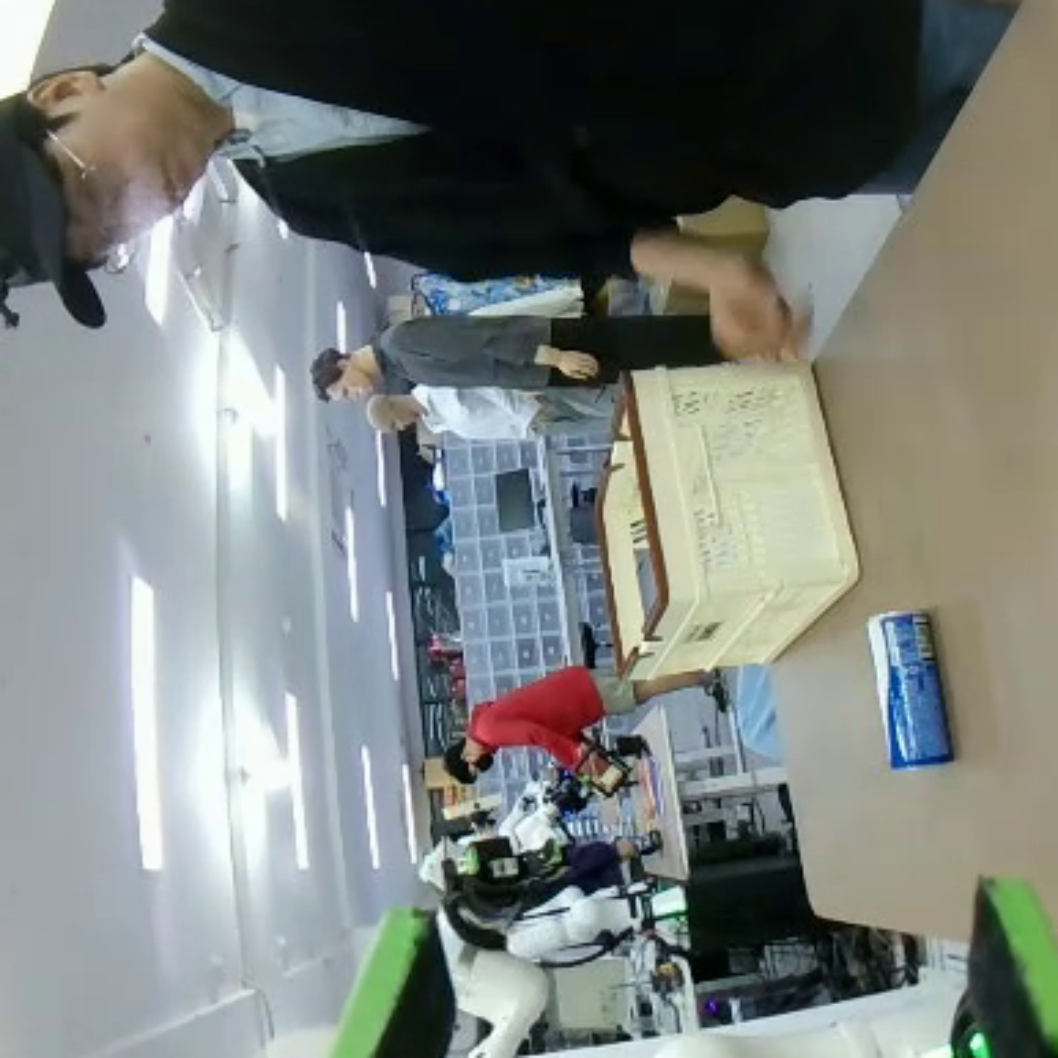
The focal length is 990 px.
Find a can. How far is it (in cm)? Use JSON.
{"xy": [903, 648], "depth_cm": 80.7}
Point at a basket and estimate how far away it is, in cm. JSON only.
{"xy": [722, 511], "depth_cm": 93.9}
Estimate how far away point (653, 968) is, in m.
3.007
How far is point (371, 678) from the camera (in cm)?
574.6
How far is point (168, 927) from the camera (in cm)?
298.8
